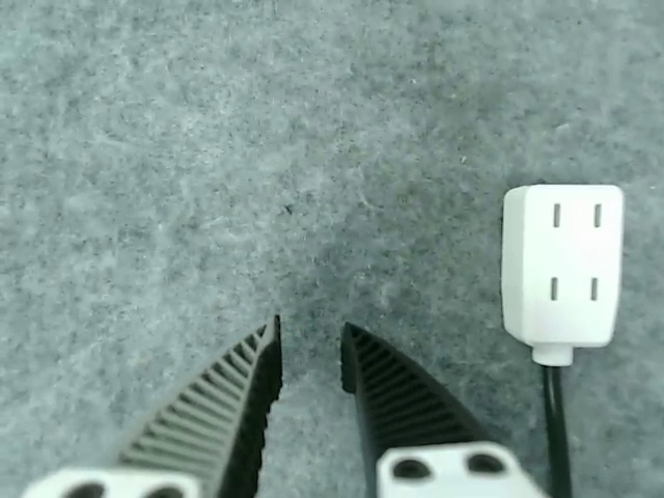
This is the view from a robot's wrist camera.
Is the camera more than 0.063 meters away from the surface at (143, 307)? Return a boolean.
true
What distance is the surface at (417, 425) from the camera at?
0.087 meters
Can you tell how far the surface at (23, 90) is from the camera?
0.150 meters
